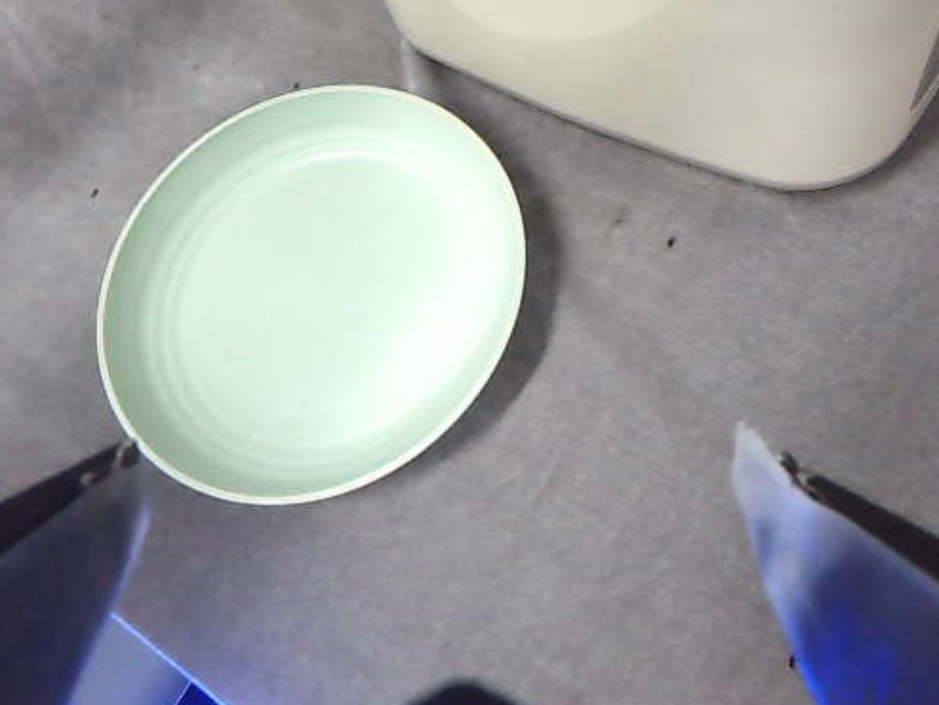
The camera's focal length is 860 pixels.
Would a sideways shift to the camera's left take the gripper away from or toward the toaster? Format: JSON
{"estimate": "away from"}
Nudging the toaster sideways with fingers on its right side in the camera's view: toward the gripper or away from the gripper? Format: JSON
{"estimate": "toward the gripper"}
